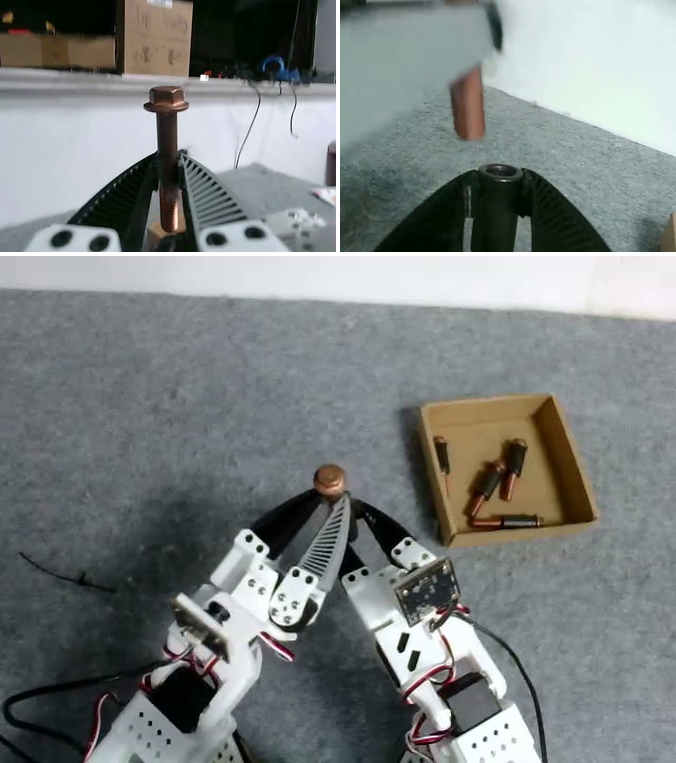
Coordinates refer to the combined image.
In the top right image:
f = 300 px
### how much deeper in the frame is the point at (634, 226) than the sleeve at (497, 213)
Report lengths in metres.
Roughly 0.183 m

### If you measured straight from the sleeve at (497, 213) to the point at (518, 210) with a ruler, what would you get? Report lengths in metres.
Roughly 0.010 m

### For the point at (524, 104) and the point at (619, 153), whose distance to the camera is larger?
The point at (524, 104)

### please estimate depth for the point at (641, 10)
Report lengths in metres.
Roughly 0.389 m

### Is it more than 0.31 m from the camera to the point at (622, 91)? Return a boolean.
True

